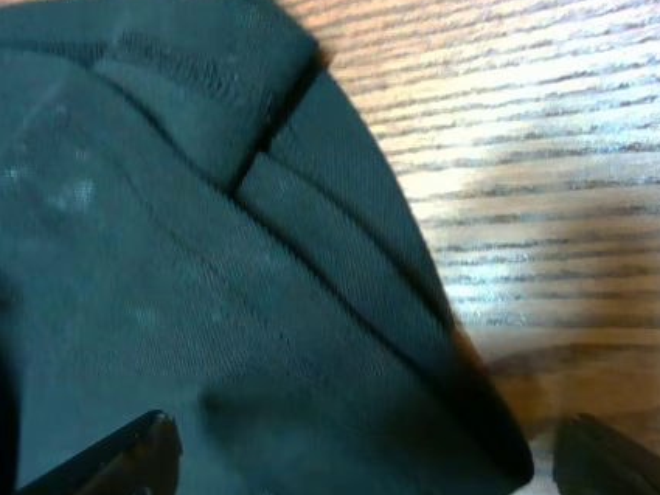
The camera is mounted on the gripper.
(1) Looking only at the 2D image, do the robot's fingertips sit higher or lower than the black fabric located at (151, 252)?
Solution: lower
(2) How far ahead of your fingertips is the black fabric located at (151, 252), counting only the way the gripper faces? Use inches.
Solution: 1.4
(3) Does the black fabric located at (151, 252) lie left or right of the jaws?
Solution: left
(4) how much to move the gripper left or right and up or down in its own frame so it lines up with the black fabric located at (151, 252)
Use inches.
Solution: left: 2.0, up: 0.9
